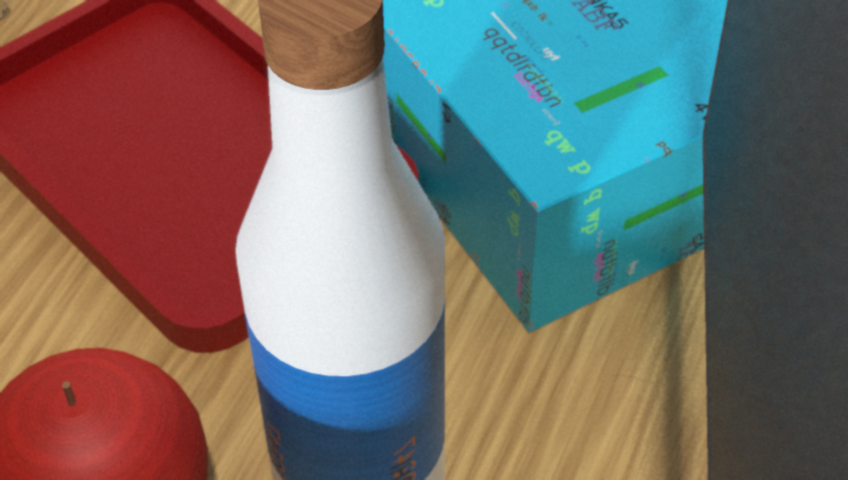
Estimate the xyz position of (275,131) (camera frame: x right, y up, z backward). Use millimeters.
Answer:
(-38, 28, -390)

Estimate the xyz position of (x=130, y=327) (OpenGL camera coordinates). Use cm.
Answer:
(-11.4, -3.4, -58.9)

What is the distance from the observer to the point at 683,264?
0.607 metres

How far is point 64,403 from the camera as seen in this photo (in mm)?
481

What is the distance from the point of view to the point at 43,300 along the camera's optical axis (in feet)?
1.962

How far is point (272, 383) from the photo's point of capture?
0.452 metres

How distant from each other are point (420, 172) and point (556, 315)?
0.085 metres

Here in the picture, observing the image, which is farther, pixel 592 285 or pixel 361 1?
pixel 592 285

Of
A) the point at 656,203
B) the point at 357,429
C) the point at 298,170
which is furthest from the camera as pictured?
the point at 656,203

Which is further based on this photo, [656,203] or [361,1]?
[656,203]

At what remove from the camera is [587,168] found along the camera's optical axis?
0.542 metres

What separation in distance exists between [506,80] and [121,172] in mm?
174

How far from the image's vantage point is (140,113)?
2.166 feet

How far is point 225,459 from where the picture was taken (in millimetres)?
550

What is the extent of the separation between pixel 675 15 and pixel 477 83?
8.7cm

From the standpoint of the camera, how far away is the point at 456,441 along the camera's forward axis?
554 mm

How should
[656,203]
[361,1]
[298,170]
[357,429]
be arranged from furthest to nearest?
[656,203] → [357,429] → [298,170] → [361,1]

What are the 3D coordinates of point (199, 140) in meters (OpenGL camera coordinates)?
(-0.096, 0.043, -0.649)

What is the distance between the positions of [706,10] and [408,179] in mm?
228

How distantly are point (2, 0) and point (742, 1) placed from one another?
0.404m

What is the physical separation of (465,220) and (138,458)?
0.177m

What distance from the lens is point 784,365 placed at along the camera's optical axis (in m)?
0.297

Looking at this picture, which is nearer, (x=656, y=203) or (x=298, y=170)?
(x=298, y=170)
